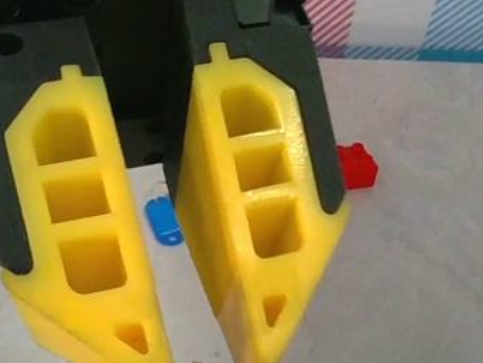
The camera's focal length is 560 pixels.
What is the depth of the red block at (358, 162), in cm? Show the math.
True size ~ 3.5 cm
Endpoints: (355, 144), (363, 188)
Apparent size = sqrt((363 - 355)**2 + (188 - 144)**2) = 45 px
Depth = focal length * true size / apparent size = 560 * 3.5 / 45 = 43.6 cm
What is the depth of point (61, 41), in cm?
10.9
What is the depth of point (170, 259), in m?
0.38
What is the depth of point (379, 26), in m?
0.63
